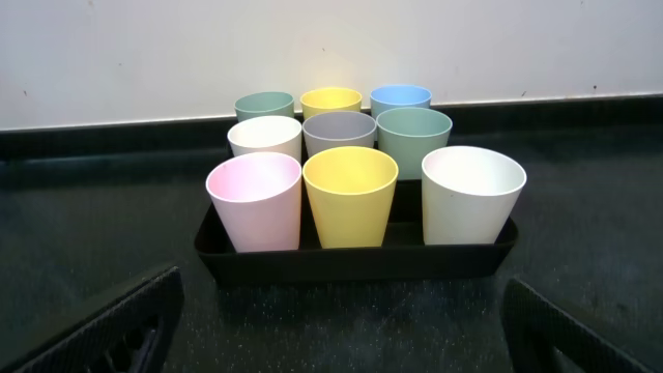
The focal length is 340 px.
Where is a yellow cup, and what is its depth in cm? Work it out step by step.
Pixel: (350, 172)
Edges: (349, 147), (353, 246)
Span in the image = sqrt((353 - 349)^2 + (246 - 147)^2) = 99 px
Real span ≈ 9.1 cm
Depth = focal length * real span / span in the image = 340 * 9.1 / 99 = 31.3 cm
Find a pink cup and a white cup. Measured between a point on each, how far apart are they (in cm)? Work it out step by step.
Pink cup: at (254, 181), depth ≈ 31.3 cm
White cup: at (472, 180), depth ≈ 29.4 cm
Gap across the image ≈ 19.6 cm
Depth gap = 31.3 - 29.4 = 1.9 cm
Distance = sqrt(gap across the image^2 + depth gap^2) = sqrt(19.6^2 + 1.9^2) = 19.7 cm
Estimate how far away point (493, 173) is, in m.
0.284
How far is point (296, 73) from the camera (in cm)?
49.4
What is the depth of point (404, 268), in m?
0.285
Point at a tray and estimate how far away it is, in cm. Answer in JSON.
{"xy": [406, 259], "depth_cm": 27.9}
